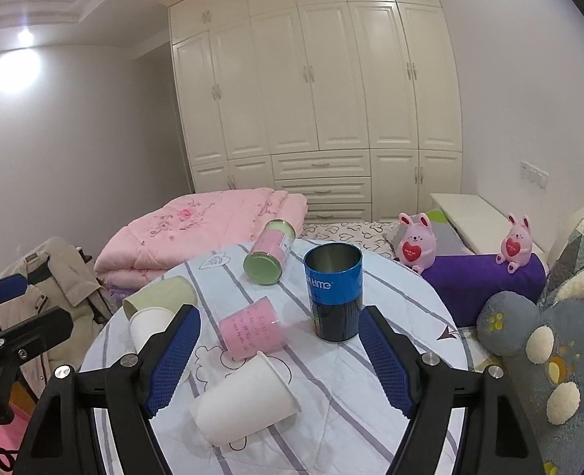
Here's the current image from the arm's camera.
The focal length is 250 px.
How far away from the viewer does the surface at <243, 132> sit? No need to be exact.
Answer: About 1.98 m.
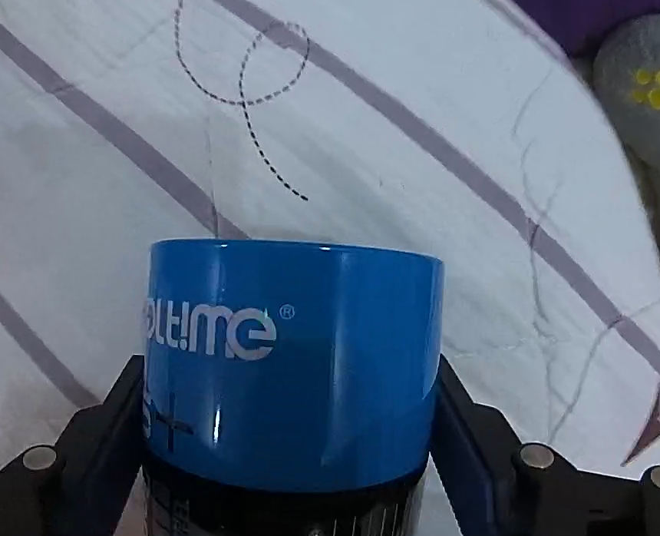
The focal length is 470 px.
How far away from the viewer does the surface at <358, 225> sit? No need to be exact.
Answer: About 0.14 m.
